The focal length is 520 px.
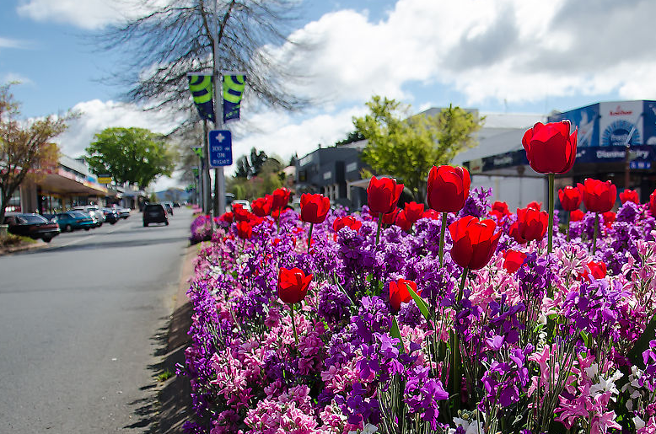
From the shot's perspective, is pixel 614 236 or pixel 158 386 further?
pixel 158 386

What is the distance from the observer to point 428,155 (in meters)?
26.0

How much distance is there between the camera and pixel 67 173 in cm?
4684

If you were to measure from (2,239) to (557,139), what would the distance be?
23036mm

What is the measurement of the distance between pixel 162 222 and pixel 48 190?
1952 centimetres

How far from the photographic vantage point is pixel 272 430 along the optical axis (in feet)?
6.10

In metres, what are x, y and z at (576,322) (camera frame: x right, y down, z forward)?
(0.71, 0.30, 1.51)

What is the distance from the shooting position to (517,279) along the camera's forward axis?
1.98 m

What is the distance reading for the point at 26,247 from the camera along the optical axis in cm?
2022

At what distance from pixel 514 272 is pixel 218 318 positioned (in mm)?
1835

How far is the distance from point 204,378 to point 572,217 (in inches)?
127

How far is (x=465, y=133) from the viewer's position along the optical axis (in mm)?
25954

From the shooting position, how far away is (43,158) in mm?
24947

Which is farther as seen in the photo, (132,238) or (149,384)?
(132,238)

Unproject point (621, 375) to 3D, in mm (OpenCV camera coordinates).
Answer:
(813, 441, 1472)

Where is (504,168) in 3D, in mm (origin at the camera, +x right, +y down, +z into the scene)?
(7224, -1965, 21619)

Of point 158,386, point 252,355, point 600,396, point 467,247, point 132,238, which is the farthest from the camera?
point 132,238

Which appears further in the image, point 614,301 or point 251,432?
point 251,432

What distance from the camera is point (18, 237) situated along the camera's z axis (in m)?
21.1

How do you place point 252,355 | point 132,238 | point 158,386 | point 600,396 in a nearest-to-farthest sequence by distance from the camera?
point 600,396 < point 252,355 < point 158,386 < point 132,238

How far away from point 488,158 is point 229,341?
20.4 metres

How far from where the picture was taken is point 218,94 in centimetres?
1405

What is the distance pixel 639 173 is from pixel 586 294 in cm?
2753
